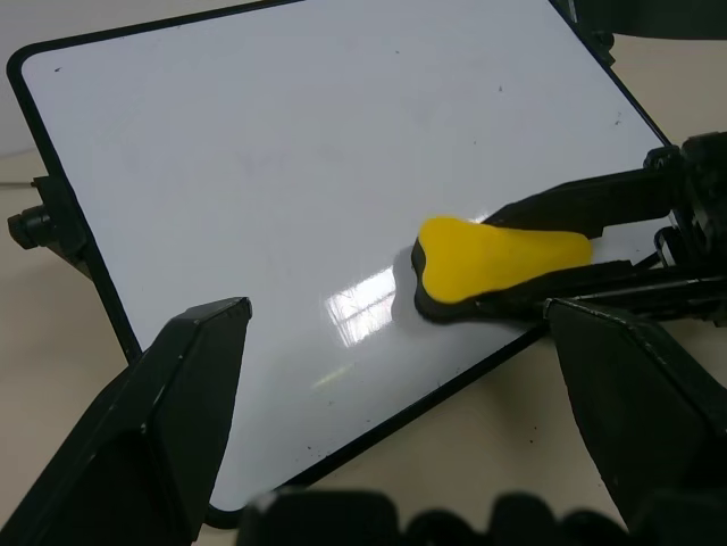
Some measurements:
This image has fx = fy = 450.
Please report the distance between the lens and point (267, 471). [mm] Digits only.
135
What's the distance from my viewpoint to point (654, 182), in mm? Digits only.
158
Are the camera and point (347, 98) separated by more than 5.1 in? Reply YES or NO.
YES
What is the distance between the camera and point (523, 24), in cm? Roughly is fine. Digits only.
25
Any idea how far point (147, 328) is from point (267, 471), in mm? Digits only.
60
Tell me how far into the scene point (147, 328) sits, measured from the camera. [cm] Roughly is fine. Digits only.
14
